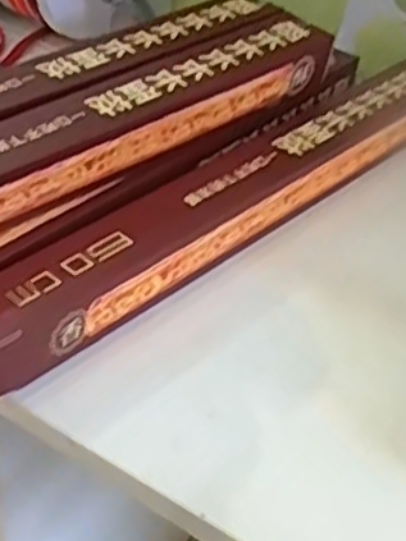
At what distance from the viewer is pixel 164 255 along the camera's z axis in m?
0.608

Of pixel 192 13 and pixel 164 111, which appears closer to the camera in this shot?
pixel 164 111

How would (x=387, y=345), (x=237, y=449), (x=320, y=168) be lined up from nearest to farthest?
(x=237, y=449) → (x=387, y=345) → (x=320, y=168)

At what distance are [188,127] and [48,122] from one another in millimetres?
137

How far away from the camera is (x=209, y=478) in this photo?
51.0 cm

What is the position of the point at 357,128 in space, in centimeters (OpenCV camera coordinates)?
(14.8, -13.6, 78.2)

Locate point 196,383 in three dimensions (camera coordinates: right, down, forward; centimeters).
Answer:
(-0.5, 8.3, 57.7)

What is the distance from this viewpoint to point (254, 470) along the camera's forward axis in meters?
0.521

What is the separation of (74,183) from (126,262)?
0.082m

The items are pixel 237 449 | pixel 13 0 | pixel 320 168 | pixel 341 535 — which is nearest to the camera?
pixel 341 535

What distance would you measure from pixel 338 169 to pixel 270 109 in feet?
0.290

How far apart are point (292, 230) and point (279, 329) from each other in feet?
0.446

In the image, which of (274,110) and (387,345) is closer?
(387,345)

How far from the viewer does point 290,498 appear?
503 millimetres

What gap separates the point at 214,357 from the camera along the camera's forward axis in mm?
601

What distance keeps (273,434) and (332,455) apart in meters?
0.042

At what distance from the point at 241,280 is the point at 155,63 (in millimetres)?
206

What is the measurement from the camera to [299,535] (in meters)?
0.483

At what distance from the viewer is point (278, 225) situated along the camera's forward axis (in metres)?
0.724

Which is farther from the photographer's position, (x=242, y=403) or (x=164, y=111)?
(x=164, y=111)

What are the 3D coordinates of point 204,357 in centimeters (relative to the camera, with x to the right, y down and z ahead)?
(0.1, 6.7, 60.0)

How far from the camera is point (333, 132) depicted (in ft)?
2.509

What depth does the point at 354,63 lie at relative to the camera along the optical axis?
889 millimetres
